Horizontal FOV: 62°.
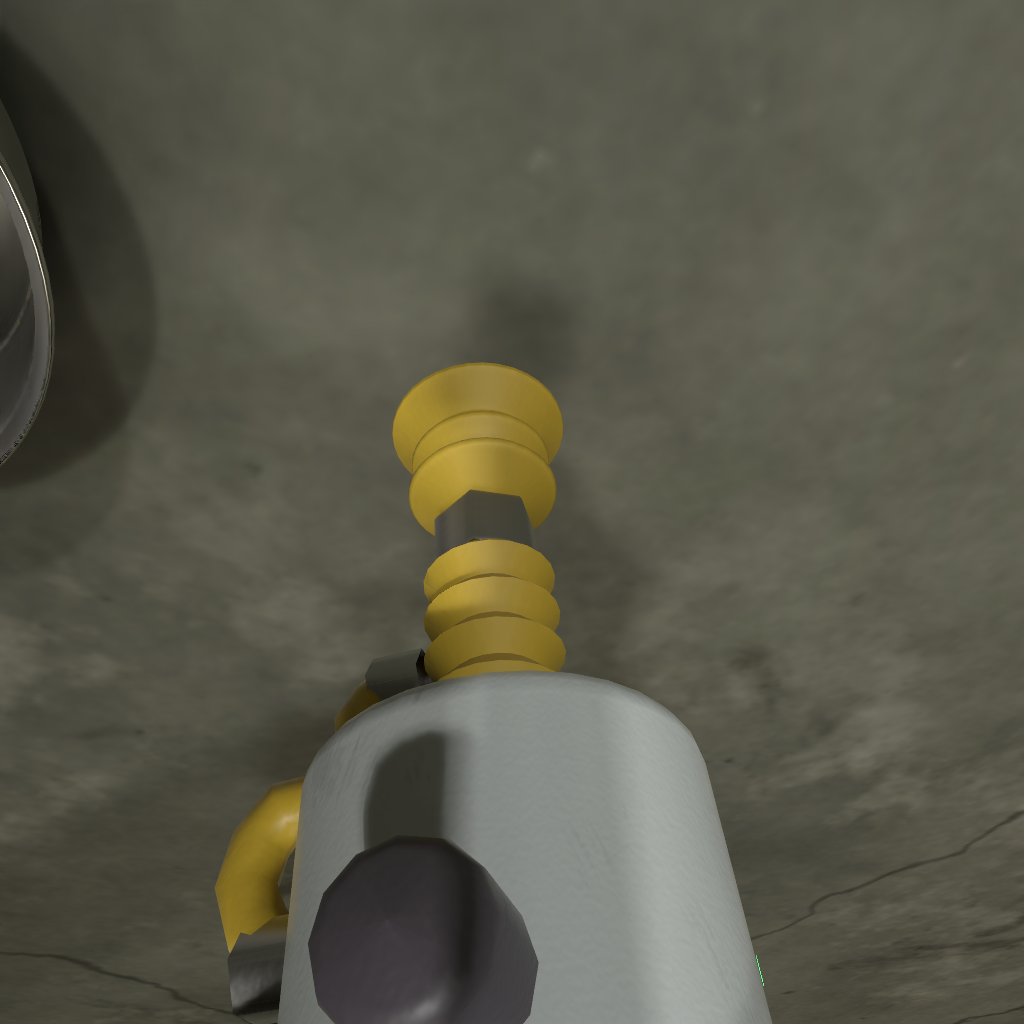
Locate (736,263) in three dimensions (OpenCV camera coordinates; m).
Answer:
(0.055, -0.061, 0.210)

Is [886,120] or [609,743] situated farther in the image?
[886,120]

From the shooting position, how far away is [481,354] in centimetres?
22.3

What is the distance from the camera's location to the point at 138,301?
0.20 m

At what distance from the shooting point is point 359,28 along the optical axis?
0.17m

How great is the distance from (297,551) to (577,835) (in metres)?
0.22

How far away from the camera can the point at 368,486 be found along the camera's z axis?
0.833ft

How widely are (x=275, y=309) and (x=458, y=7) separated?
81 mm

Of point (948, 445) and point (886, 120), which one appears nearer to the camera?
point (886, 120)

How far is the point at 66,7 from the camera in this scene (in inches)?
6.29

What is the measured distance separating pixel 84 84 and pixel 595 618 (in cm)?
22.0

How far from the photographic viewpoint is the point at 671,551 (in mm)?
286

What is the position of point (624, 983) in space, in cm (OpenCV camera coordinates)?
(0.7, 3.1, 5.6)

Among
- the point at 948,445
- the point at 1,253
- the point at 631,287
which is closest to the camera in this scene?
the point at 1,253

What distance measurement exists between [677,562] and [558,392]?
0.09 meters

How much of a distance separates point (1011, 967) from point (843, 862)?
12.95 inches

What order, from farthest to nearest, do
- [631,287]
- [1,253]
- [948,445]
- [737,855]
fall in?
[737,855] > [948,445] > [631,287] > [1,253]

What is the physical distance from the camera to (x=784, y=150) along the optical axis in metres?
0.19

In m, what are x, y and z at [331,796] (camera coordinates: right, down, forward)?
(-0.015, 0.024, 0.071)

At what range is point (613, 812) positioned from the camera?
2.54 inches

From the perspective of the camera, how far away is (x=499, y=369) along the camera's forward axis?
0.12 metres

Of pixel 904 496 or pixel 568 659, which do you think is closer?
pixel 904 496

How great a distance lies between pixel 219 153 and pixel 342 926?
0.17 meters
